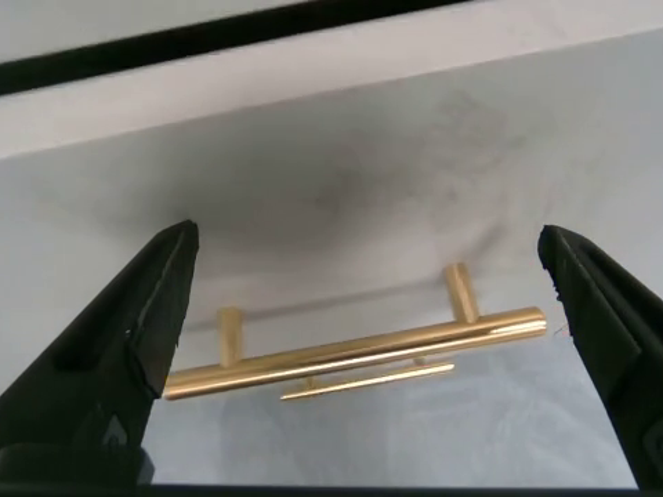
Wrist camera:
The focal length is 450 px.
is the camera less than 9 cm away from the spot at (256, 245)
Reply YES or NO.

NO

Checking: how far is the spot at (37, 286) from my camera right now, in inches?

That's 6.3 in.

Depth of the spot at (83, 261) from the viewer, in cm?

It's about 15.1 cm away.

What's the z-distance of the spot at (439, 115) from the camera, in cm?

I'd say 12.1 cm.

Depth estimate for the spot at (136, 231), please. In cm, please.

The spot at (136, 231) sits about 14.1 cm away.

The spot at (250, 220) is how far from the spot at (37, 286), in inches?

Best guess: 3.2 in.

